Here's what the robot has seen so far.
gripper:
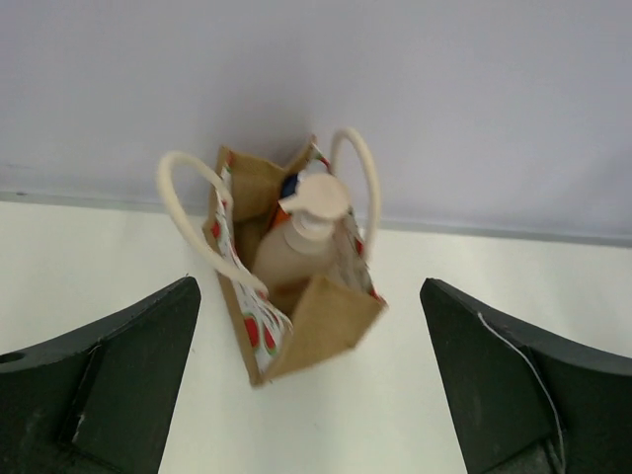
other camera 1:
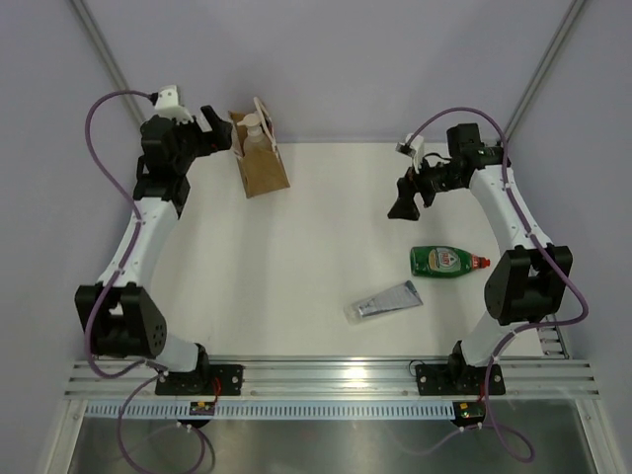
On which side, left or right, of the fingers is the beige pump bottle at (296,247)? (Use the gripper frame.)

Left.

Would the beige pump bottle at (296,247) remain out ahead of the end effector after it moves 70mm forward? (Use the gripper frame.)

Yes.

